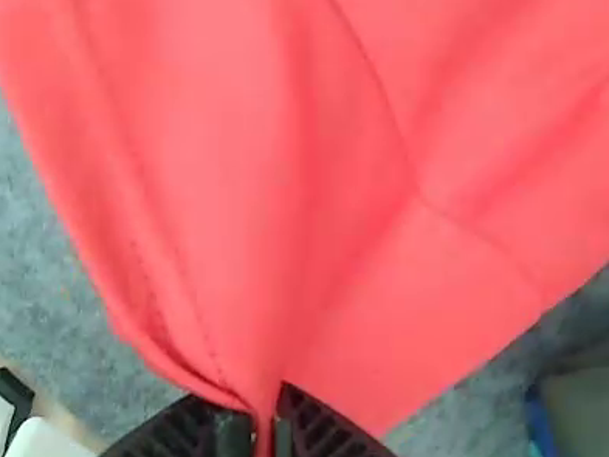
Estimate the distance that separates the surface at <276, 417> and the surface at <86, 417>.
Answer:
~119 mm
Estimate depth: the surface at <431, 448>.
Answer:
~244 mm
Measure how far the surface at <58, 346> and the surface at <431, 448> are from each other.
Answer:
~132 mm
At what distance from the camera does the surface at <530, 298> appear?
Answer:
~206 mm
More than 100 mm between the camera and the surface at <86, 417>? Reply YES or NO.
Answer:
YES
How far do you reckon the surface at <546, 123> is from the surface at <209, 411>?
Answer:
~133 mm
